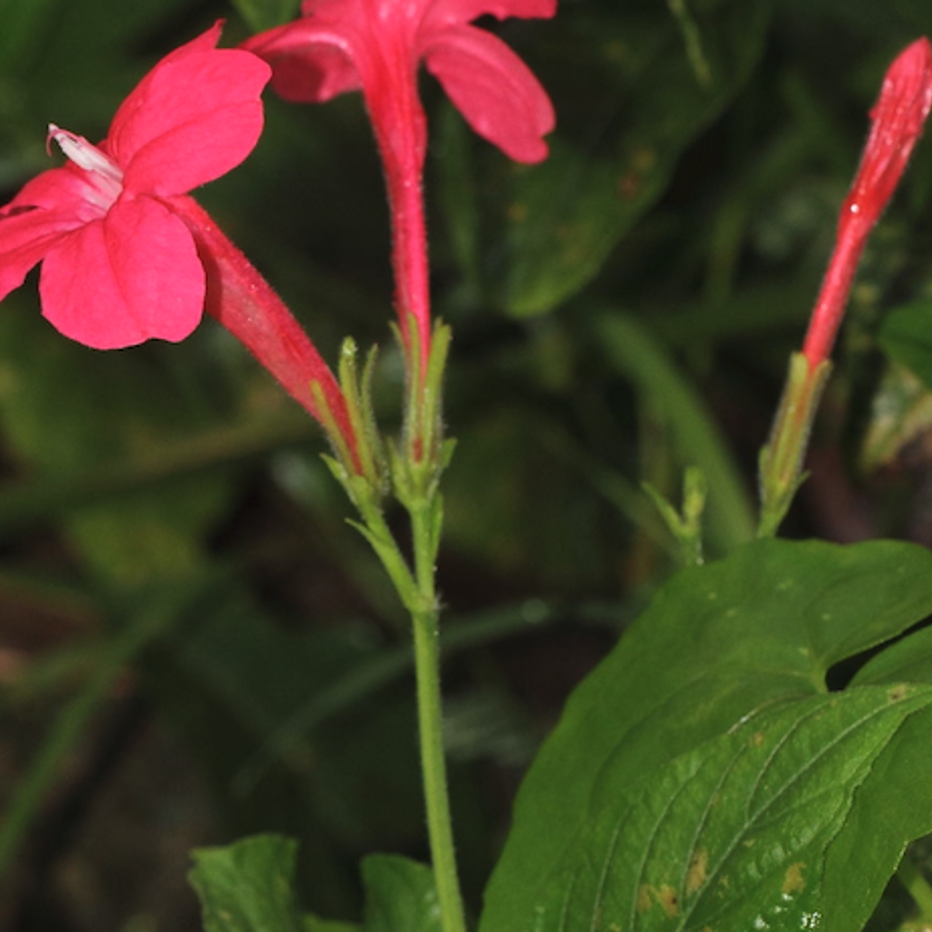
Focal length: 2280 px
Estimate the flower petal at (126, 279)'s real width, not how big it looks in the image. I'd estimate 15 mm.
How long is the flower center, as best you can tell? 10 mm or so.
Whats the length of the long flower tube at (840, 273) Approximately 55 mm.
